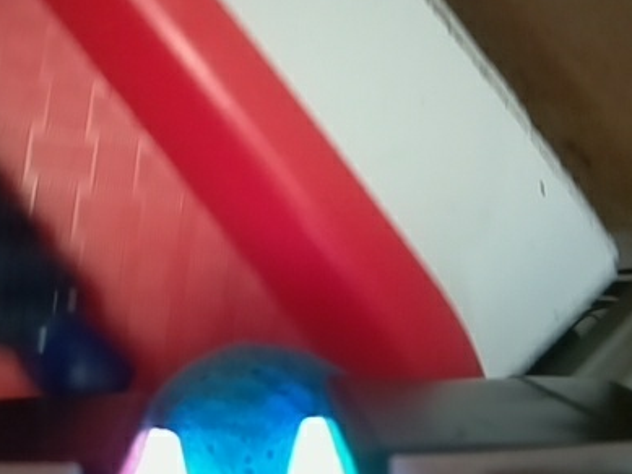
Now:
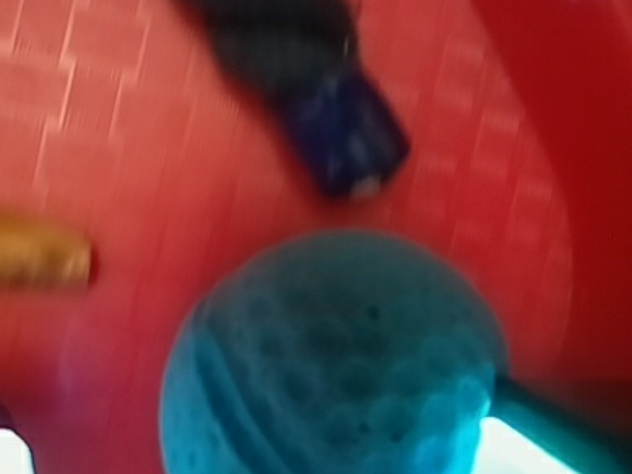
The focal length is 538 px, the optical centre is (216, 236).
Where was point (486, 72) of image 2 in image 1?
[232, 274]
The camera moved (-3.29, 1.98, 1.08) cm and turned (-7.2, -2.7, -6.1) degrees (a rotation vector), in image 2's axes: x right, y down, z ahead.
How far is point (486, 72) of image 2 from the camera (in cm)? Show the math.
In image 1: (232, 274)
Lens distortion: too large to triangulate
Depth: about 7.7 cm
